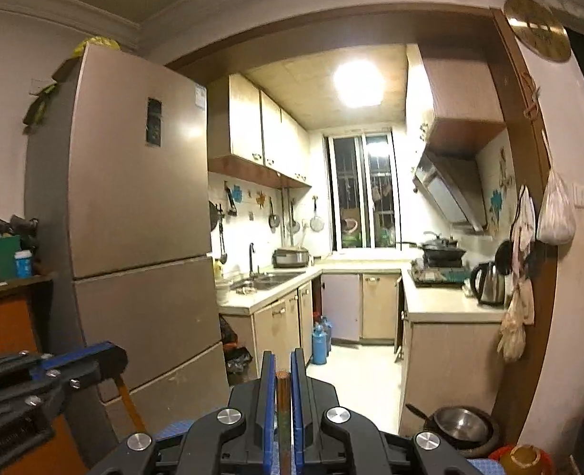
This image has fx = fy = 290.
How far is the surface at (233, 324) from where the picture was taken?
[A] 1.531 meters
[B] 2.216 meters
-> A
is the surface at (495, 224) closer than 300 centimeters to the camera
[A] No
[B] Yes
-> B
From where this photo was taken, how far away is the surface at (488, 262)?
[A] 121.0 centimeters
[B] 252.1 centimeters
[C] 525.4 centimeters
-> A
